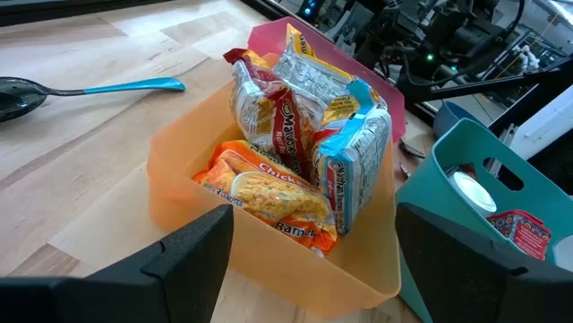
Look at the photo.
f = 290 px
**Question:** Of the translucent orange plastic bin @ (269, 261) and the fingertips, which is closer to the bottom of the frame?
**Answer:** the translucent orange plastic bin @ (269, 261)

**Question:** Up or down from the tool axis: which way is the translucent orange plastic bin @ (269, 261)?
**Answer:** down

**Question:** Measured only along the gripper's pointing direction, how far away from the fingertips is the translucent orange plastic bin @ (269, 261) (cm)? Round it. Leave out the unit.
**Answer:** 7

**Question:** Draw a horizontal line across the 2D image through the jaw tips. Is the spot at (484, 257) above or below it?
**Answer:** below

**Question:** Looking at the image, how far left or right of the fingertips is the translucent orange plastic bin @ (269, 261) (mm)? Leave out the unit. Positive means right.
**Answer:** -23

